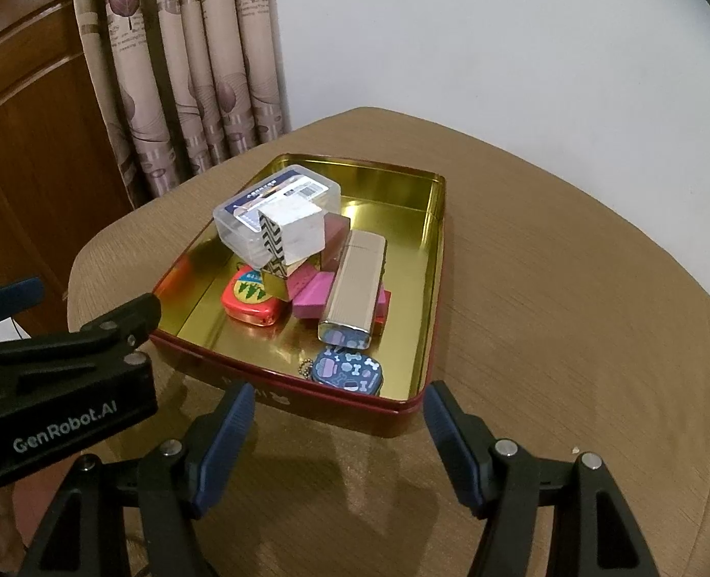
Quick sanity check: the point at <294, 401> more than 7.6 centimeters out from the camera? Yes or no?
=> yes
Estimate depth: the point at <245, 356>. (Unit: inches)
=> 8.1 inches
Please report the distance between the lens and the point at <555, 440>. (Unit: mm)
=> 168 millimeters
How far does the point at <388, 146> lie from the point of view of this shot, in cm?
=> 44.1 centimeters
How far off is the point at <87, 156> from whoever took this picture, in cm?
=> 53.5 centimeters
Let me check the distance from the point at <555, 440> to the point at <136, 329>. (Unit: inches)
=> 9.8 inches
